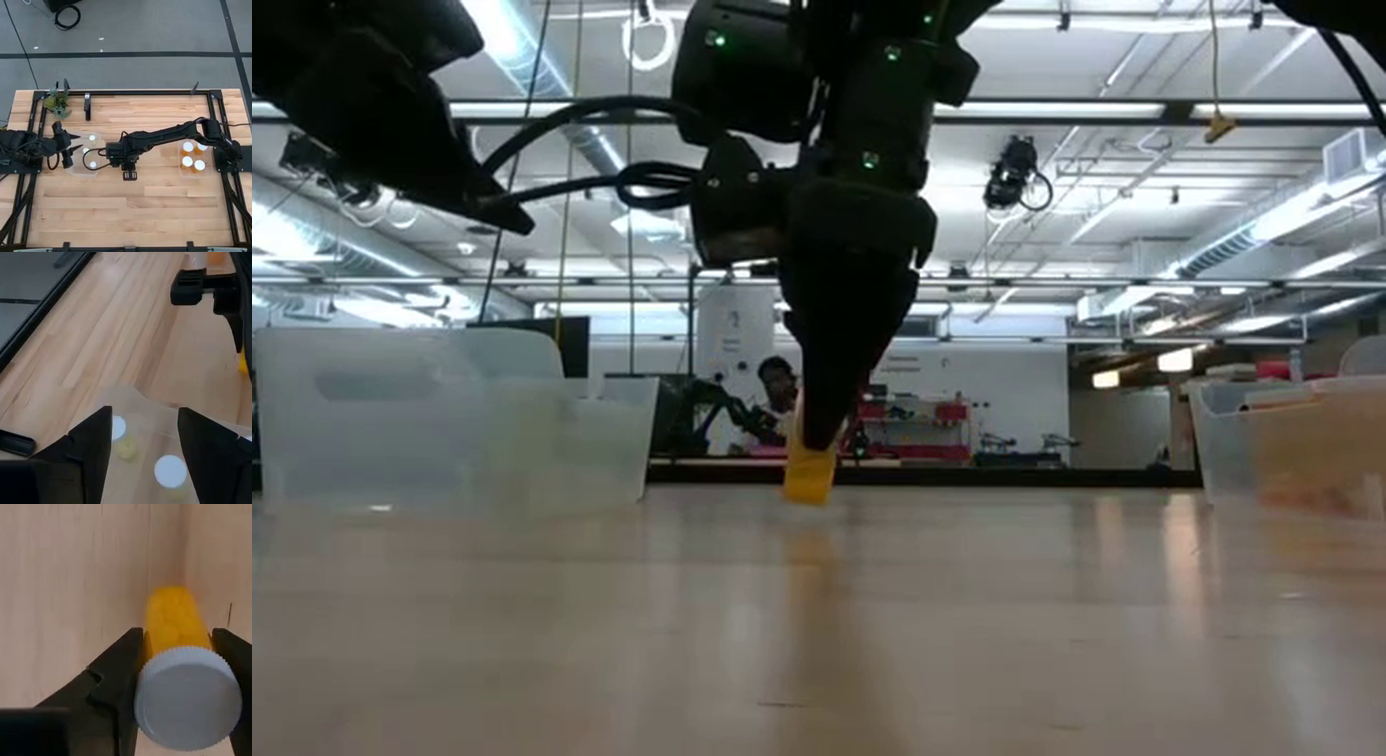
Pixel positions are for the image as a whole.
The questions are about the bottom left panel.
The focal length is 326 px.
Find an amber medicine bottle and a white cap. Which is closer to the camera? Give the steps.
Amber medicine bottle: pixel (168, 619), depth ≈ 10.5 cm
White cap: pixel (189, 701), depth ≈ 7.7 cm
Depths: 7.7 < 10.5
Answer: white cap
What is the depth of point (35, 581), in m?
0.145
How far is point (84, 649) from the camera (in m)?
0.149
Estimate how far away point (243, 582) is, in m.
0.140
